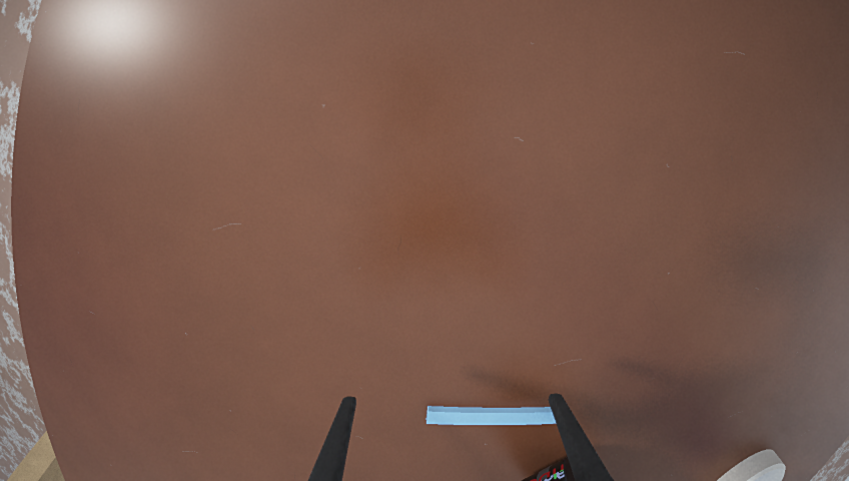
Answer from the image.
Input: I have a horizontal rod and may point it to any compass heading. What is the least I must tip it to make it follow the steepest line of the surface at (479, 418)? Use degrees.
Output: 1
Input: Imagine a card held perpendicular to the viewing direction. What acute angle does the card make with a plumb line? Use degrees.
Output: 70
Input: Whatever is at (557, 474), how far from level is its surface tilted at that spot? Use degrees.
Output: 63
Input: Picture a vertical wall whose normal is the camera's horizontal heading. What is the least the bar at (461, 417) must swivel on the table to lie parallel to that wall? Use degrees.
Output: 5
